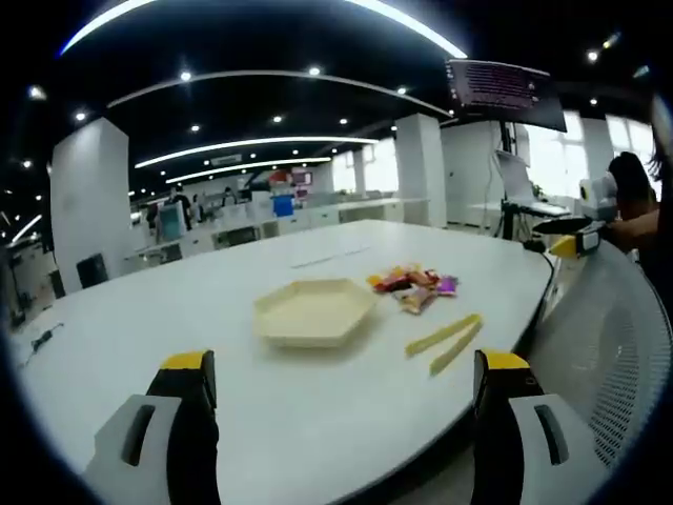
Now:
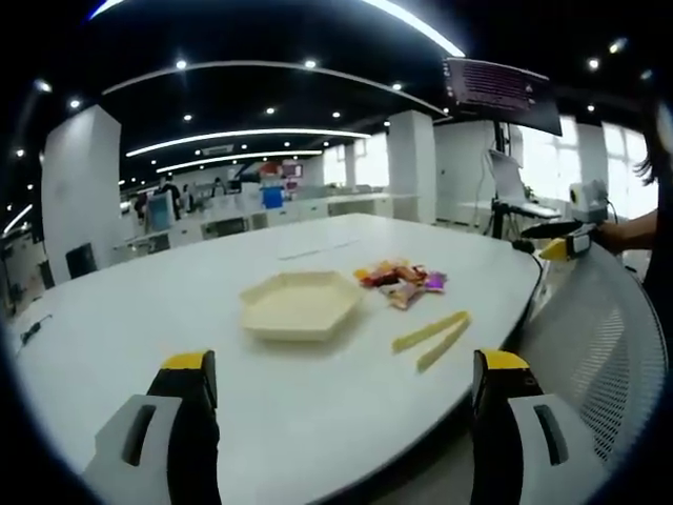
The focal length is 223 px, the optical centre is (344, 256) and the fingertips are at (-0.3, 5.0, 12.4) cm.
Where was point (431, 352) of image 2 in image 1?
[444, 355]
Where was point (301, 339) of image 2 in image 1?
[315, 346]
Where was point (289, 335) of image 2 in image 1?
[303, 341]
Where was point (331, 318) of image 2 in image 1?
[345, 324]
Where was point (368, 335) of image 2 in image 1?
[381, 340]
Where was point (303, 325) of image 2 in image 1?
[316, 332]
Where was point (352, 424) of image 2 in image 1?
[365, 429]
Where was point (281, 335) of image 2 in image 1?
[295, 342]
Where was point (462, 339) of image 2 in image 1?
[474, 342]
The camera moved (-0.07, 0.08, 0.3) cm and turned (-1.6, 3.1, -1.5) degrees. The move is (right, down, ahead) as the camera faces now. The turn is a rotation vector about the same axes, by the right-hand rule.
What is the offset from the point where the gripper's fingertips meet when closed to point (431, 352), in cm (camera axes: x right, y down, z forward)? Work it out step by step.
Same point in image 1: (444, 355)
Lens distortion: too large to triangulate
Estimated depth ≈ 23.5 cm
Right of the camera ≈ 10.5 cm
Down from the camera ≈ 11.5 cm
Offset = (right, down, depth) - fingertips = (10.5, 11.5, 23.5) - (-0.3, 5.0, 12.4) = (10.8, 6.5, 11.1) cm
If I closed now, would that point be between the fingertips? no
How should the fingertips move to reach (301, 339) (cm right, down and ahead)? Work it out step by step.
Same point in image 1: (315, 346)
Lens distortion: small
Corrected for the turn = (315, 346) rotated by (1.6, -3.1, 1.5) degrees = (301, 339)
Parallax in x = 301 - 301 = 0 px, too small to triangulate
Estimated depth ≈ 27.4 cm
Right of the camera ≈ -5.6 cm
Down from the camera ≈ 10.8 cm
Offset = (right, down, depth) - fingertips = (-5.6, 10.8, 27.4) - (-0.3, 5.0, 12.4) = (-5.3, 5.8, 15.0) cm
If I closed now, would that point be between the fingertips? no
